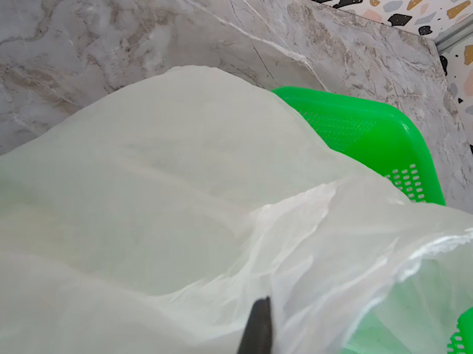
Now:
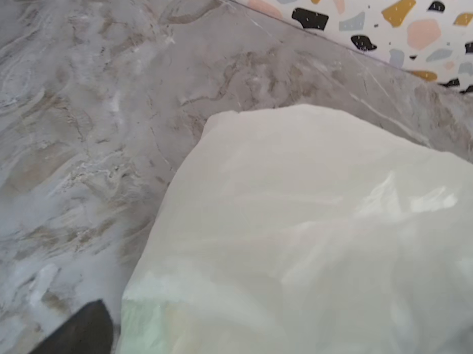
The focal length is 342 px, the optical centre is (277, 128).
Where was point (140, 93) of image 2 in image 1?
out of view
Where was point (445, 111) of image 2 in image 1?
[320, 27]
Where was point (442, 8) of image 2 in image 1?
out of view
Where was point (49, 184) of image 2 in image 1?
out of view
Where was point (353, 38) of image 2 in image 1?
out of view
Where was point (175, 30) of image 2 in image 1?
out of view
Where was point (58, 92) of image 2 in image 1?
out of view
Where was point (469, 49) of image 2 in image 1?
out of view
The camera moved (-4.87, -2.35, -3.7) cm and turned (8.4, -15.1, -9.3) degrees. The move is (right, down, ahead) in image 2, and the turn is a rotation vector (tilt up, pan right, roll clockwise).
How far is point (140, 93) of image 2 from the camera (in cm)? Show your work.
Match in image 1: out of view, so can't triangulate
Depth: about 37.2 cm
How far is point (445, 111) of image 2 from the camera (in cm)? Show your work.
Match in image 1: (320, 27)
Lens distortion: small, but non-square pixels can throw off triangulation
Depth: about 57.3 cm
